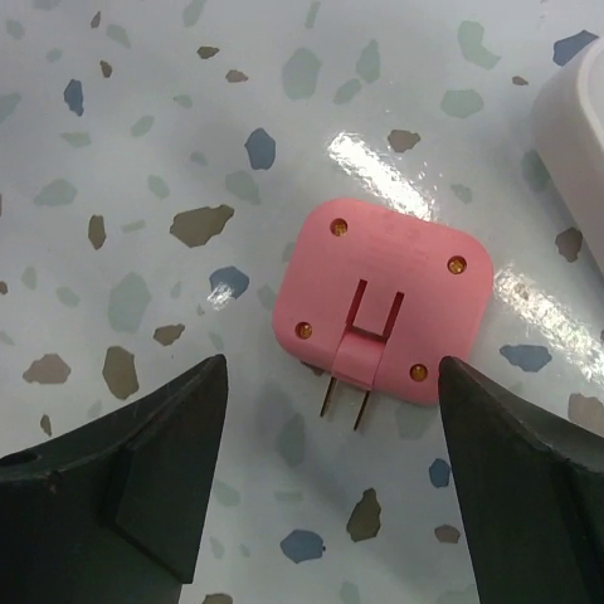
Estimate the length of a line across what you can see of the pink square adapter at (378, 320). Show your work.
Physical size ≈ 6.4 cm
Edge pixels: (280, 286), (468, 351)
Size in pixels = √((468 - 280)² + (351 - 286)²) = 199 px
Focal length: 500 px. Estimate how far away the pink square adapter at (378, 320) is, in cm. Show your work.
Depth = focal length · physical size / size in pixels = 500 · 6.4 / 199 = 16.1 cm
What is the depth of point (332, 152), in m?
0.179
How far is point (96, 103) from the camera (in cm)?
20.1
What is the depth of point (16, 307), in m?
0.206
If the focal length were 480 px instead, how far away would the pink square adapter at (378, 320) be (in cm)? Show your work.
Depth = focal length · physical size / size in pixels = 480 · 6.4 / 199 = 15.4 cm
